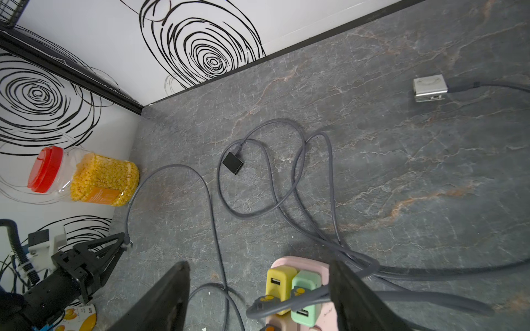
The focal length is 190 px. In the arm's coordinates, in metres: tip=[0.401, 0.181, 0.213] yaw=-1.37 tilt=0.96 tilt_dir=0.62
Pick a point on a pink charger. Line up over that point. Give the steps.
Pink charger: at (312, 267)
Where the gripper would land: (332, 254)
Gap right in the image ≈ -0.022 m
Gap up in the image ≈ -0.014 m
Image right, in the arm's axes = (cos(yaw), sin(yaw)) = (cos(-1.37), sin(-1.37)) = (0.199, -0.980)
Image up, in the arm's axes = (-sin(yaw), cos(yaw)) = (0.980, 0.199)
Move = gap right * image right + gap up * image up = -0.022 * (0.199, -0.980) + (-0.014) * (0.980, 0.199) = (-0.018, 0.019) m
Goal = tip + move = (0.401, 0.181) + (-0.018, 0.019) = (0.383, 0.200) m
Length of the move = sqrt((-0.018)^2 + 0.019^2) = 0.026 m
Lined up before moving (within 0.02 m)? 0.026 >= 0.02, so no
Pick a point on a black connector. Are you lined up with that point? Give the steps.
Black connector: at (232, 162)
Where the gripper would land: (332, 254)
Gap right in the image ≈ -0.170 m
Gap up in the image ≈ 0.156 m
Image right, in the arm's axes = (cos(yaw), sin(yaw)) = (cos(-1.37), sin(-1.37)) = (0.199, -0.980)
Image up, in the arm's axes = (-sin(yaw), cos(yaw)) = (0.980, 0.199)
Move = gap right * image right + gap up * image up = -0.170 * (0.199, -0.980) + 0.156 * (0.980, 0.199) = (0.119, 0.198) m
Goal = tip + move = (0.401, 0.181) + (0.119, 0.198) = (0.520, 0.379) m
Length of the move = sqrt(0.119^2 + 0.198^2) = 0.231 m
Lined up (within 0.02 m)? 0.231 >= 0.02, so no
